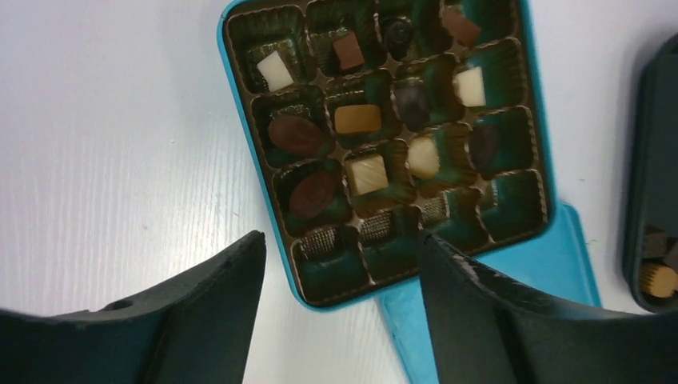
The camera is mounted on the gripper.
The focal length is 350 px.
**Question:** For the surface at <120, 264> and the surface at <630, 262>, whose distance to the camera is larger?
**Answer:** The surface at <630, 262>.

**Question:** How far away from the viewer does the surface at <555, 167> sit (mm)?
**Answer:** Approximately 287 mm.

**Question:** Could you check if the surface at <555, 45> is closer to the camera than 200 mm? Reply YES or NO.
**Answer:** NO.

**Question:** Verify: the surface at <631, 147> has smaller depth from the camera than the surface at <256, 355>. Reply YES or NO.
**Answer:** NO.

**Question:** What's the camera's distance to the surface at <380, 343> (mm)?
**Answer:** Approximately 278 mm.

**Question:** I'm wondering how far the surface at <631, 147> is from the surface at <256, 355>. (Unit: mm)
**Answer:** Approximately 358 mm.

